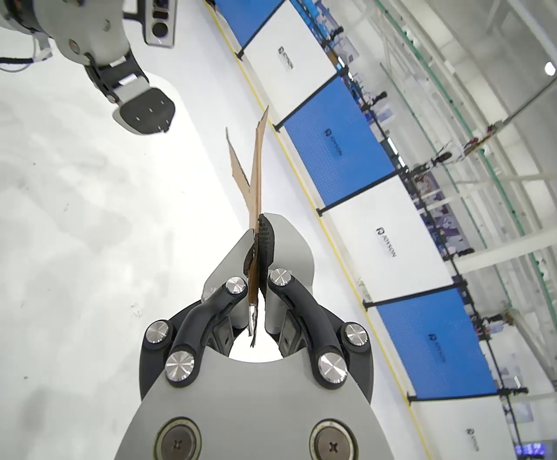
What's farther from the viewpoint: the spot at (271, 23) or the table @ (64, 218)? spot at (271, 23)
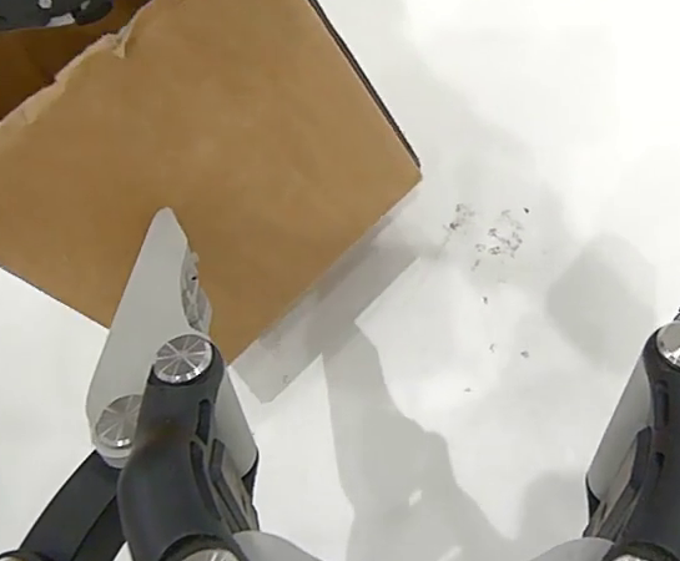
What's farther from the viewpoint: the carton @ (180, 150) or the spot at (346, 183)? spot at (346, 183)
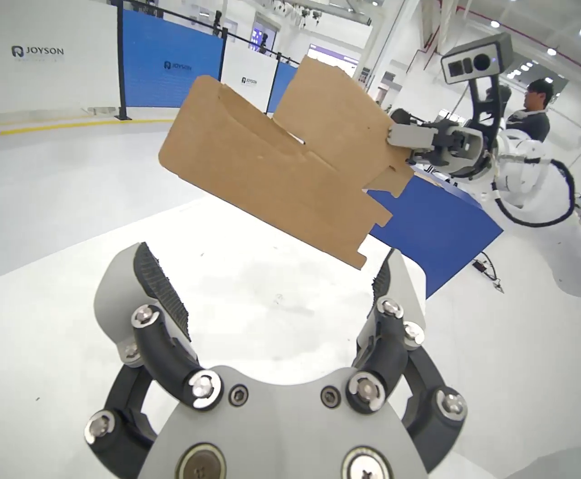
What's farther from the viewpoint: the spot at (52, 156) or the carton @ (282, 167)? spot at (52, 156)
